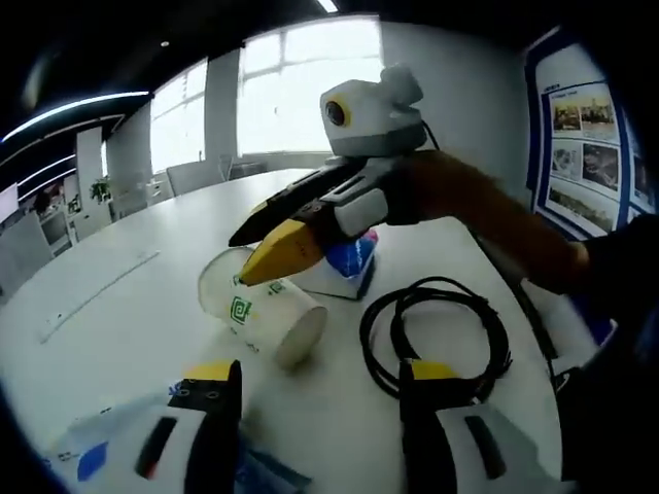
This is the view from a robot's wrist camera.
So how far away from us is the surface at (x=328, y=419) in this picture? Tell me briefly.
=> From the lens, the surface at (x=328, y=419) is about 11.3 centimeters away.
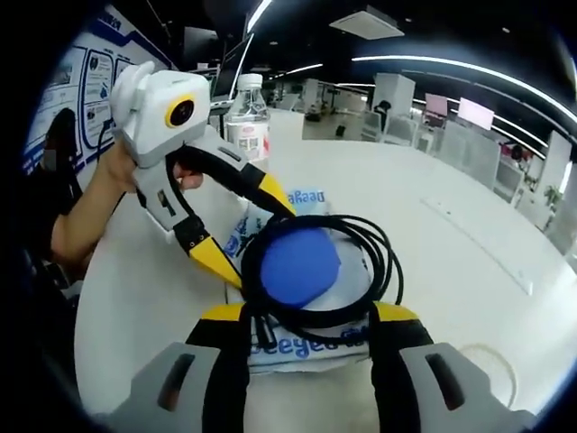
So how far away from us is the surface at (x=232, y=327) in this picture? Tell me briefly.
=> From the lens, the surface at (x=232, y=327) is about 7.7 centimeters away.
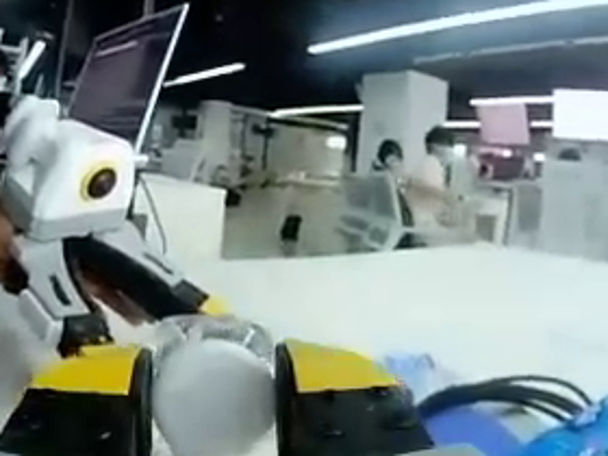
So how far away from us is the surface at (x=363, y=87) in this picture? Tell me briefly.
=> From the lens, the surface at (x=363, y=87) is about 564.6 centimeters away.
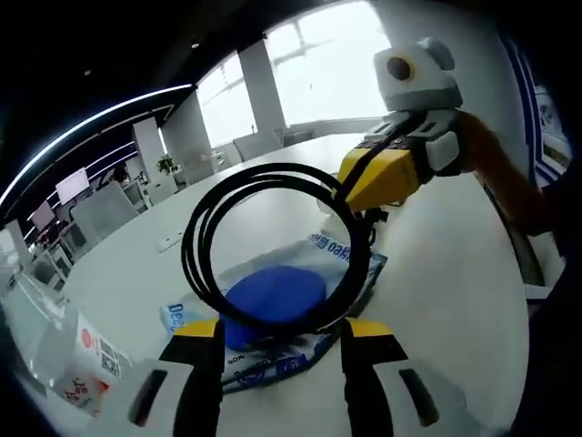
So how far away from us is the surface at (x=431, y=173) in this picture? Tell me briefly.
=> From the lens, the surface at (x=431, y=173) is about 9.5 centimeters away.
